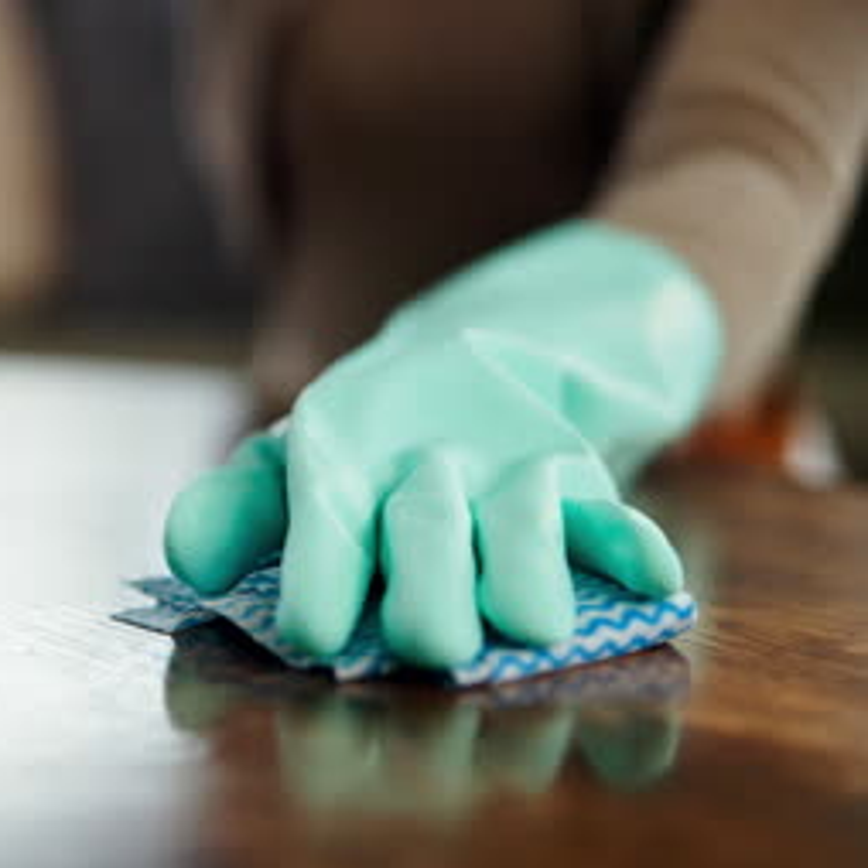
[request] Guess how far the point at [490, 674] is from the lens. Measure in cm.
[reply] 77.1 cm.
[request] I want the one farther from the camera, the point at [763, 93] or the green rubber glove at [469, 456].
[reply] The point at [763, 93].
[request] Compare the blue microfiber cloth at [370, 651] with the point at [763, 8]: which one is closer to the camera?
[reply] The blue microfiber cloth at [370, 651].
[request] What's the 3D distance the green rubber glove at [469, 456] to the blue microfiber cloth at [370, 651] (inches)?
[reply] 4.0 in.
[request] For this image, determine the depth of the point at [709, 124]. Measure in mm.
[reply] 1131 mm.
